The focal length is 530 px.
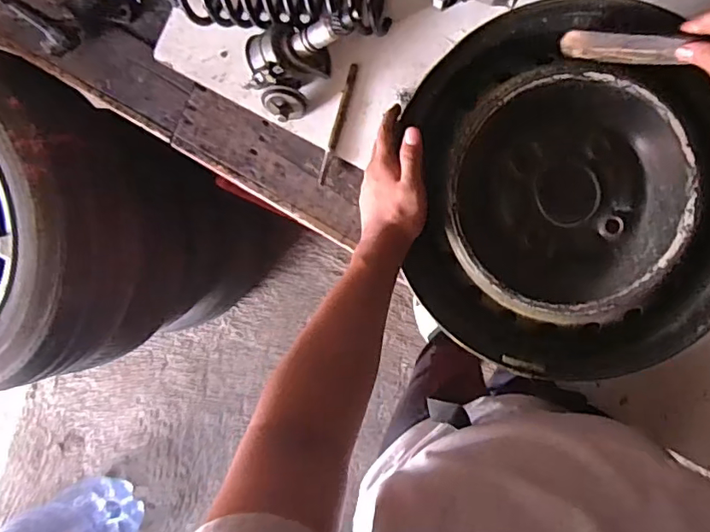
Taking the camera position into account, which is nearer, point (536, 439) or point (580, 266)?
point (536, 439)

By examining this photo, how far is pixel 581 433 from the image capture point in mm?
391

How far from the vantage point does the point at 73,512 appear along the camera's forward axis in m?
1.50

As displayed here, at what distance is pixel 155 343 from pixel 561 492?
4.763 ft

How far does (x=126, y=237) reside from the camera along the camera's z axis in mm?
982

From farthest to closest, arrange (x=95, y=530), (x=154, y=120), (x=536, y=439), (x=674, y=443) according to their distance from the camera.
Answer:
(x=95, y=530) > (x=154, y=120) > (x=674, y=443) > (x=536, y=439)

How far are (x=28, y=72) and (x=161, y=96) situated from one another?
21.3 cm

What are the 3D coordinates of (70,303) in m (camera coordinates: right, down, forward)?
(-0.446, 0.063, 0.907)

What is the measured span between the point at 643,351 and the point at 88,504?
156.3cm

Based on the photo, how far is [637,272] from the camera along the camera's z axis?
51.2 cm

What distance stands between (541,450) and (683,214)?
0.972 ft

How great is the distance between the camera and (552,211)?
0.55 m

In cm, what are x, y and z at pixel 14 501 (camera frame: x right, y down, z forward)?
(-103.1, 72.7, 173.0)

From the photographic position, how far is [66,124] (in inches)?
35.03

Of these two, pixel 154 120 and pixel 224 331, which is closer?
pixel 154 120

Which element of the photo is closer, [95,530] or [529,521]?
[529,521]

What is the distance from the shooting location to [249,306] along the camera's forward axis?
4.986ft

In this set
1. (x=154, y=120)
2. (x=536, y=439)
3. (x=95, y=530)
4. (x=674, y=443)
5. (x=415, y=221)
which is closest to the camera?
(x=536, y=439)

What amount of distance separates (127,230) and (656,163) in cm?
84.1

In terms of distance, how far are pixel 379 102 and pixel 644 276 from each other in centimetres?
41.5

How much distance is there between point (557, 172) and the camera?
547mm

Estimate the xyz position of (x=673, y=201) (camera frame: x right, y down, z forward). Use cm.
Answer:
(31.9, -6.5, 50.1)

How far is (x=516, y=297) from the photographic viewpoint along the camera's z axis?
1.761 feet
